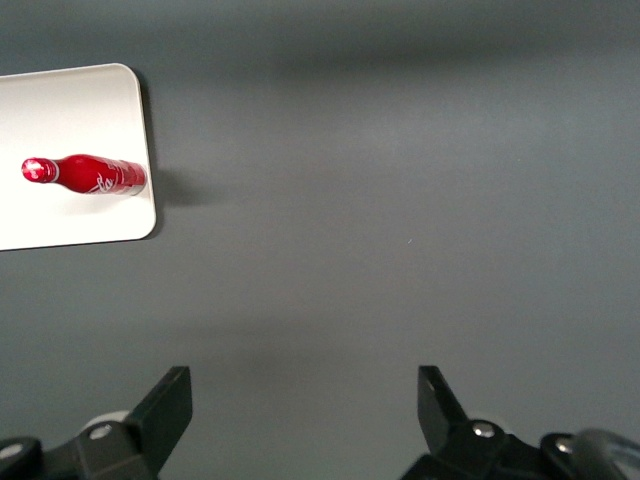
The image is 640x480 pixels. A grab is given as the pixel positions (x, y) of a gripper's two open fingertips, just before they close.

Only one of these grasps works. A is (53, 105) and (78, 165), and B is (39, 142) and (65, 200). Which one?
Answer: B

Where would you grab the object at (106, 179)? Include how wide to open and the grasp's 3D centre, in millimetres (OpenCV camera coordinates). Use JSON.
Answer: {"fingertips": [[61, 193], [62, 150]], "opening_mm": 50, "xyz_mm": [-308, -80, 448]}

